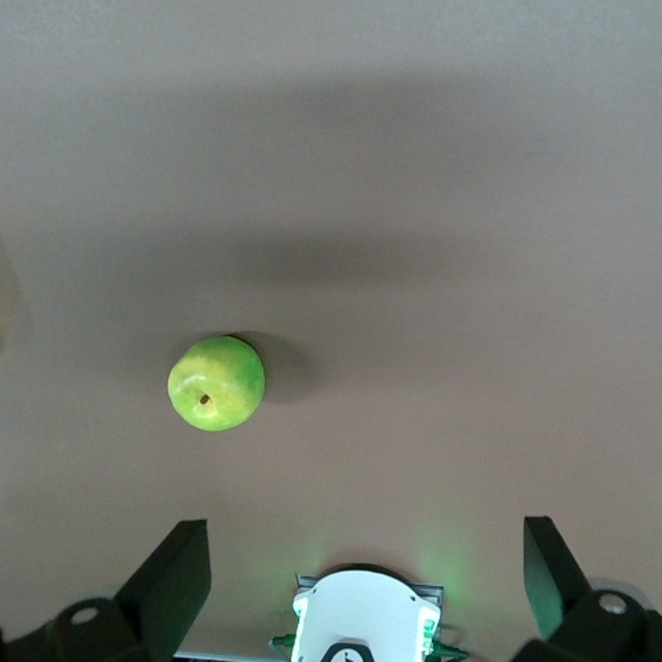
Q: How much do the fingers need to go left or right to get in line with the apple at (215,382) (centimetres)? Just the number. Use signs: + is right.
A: -14.4
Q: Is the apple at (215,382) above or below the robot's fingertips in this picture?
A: above
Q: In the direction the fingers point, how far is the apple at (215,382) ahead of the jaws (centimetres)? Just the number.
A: 29.1
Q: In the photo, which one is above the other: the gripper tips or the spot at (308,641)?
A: the gripper tips
